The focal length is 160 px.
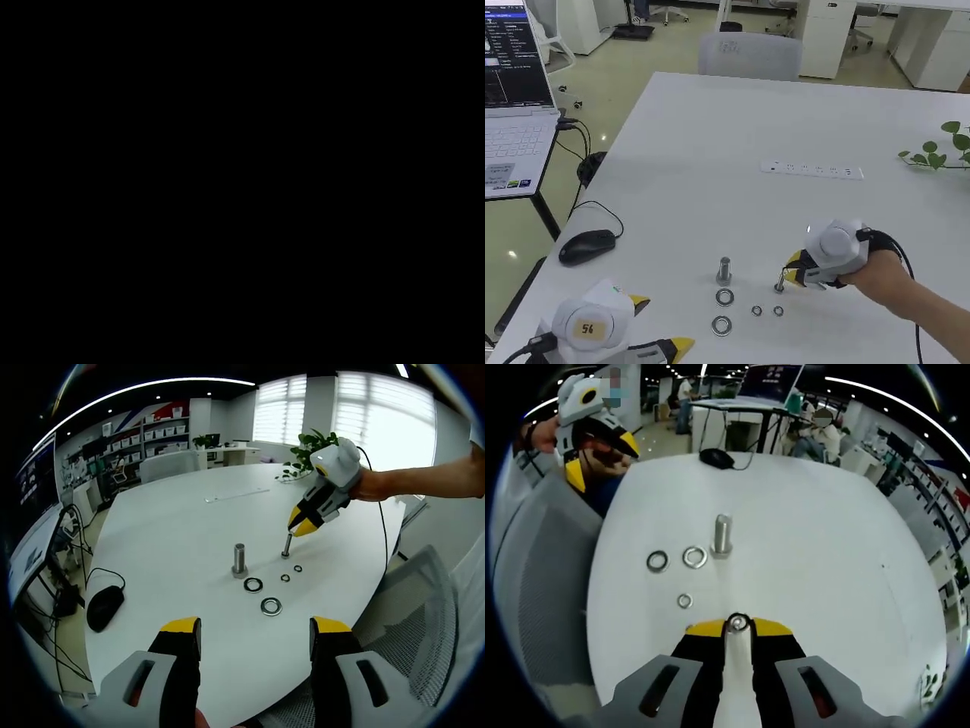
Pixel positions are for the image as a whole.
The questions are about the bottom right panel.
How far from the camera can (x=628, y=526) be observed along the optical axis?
246mm

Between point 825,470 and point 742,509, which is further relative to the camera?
point 825,470

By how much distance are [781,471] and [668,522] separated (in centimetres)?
34.9

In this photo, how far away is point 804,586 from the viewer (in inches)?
8.59

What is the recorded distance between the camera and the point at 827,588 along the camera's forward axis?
219 millimetres

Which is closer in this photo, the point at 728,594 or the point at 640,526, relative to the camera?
the point at 728,594

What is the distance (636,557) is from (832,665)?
33.1cm

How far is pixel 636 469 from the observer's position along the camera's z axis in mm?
363

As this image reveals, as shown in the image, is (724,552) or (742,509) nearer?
(724,552)

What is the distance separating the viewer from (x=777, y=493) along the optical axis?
1.126 ft

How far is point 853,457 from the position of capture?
1.743 m

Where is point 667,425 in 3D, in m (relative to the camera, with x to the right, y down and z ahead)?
(-1.829, -3.420, 3.176)

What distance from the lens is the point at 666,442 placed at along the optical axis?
2.390m

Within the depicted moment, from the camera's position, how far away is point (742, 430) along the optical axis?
1889mm

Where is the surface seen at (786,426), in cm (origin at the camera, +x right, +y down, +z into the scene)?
(70.1, -159.9, 156.6)

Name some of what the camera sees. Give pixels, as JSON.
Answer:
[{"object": "small silver ring washer", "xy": [738, 623]}]

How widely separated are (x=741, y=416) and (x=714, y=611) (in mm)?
2002

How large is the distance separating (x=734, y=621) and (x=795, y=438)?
7.604 ft
